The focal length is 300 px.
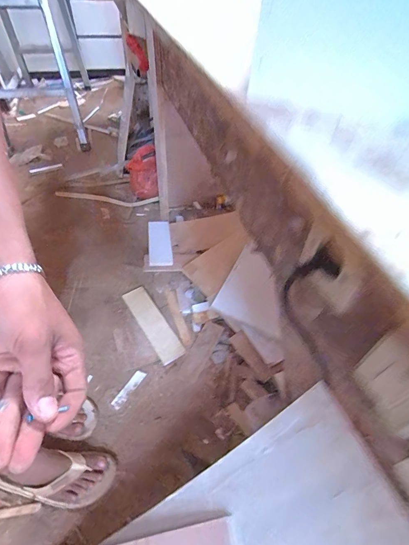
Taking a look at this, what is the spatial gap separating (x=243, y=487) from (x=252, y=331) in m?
0.484

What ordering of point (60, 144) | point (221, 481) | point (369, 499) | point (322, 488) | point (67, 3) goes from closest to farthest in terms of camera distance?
point (369, 499) < point (322, 488) < point (221, 481) < point (60, 144) < point (67, 3)

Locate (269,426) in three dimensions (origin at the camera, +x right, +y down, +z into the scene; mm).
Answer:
(93, 223, 436)

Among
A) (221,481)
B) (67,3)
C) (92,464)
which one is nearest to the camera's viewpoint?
(221,481)

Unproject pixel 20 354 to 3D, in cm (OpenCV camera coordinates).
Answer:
(-14.3, 6.4, 23.3)

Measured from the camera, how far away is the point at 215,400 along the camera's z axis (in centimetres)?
86.0

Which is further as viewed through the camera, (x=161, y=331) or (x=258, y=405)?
(x=161, y=331)

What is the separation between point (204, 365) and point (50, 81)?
217.9cm

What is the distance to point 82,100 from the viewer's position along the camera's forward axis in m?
2.180

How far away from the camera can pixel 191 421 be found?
32.57 inches

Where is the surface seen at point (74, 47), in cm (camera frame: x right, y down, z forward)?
(-89.4, -155.0, 209.0)

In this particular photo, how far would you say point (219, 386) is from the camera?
0.882m

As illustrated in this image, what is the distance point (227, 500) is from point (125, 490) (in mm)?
408

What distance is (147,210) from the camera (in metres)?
1.391

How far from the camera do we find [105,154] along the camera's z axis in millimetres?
1740

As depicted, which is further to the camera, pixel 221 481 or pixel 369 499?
pixel 221 481

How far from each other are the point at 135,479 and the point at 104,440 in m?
0.129

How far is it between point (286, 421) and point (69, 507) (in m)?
0.603

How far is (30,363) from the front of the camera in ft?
0.768

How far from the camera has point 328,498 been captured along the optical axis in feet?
1.134

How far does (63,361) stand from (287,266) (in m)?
0.285

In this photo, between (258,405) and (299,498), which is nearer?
(299,498)

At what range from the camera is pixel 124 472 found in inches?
29.25
